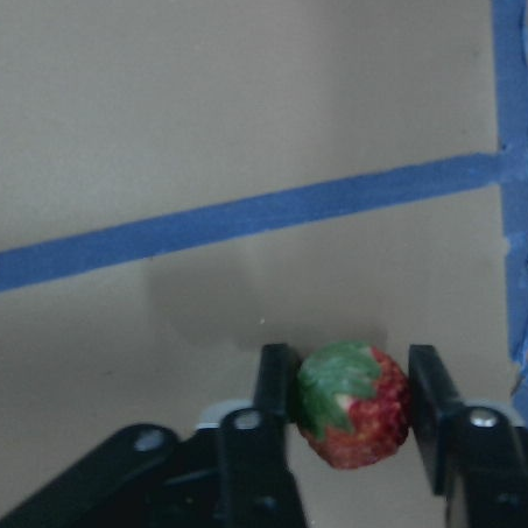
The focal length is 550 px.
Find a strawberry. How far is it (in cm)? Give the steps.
Position in the image: (352, 388)
Opposite edges: (353, 342), (353, 467)
Size in the image = 467 - 342 = 125 px
Physical size ≈ 3.0 cm
Distance from the camera = focal length · physical size / size in the image = 550 · 3.0 / 125 = 13.2 cm
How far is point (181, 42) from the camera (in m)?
0.12
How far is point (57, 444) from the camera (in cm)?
15.0
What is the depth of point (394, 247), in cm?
14.9
